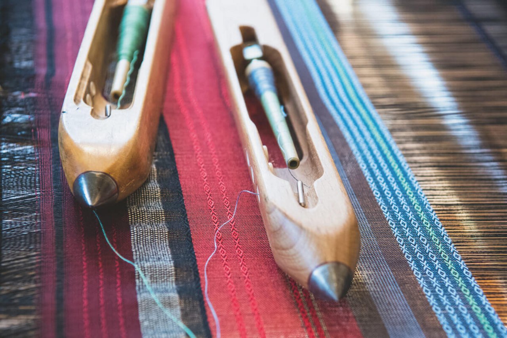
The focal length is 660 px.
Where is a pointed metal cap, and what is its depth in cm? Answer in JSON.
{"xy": [95, 189], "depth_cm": 37.8}
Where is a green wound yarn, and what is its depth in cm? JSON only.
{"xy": [132, 31], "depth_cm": 46.5}
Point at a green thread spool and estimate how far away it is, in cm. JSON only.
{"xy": [272, 107], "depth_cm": 43.9}
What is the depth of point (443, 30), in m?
0.55
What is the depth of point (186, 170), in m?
0.43
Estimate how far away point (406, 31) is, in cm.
54.5
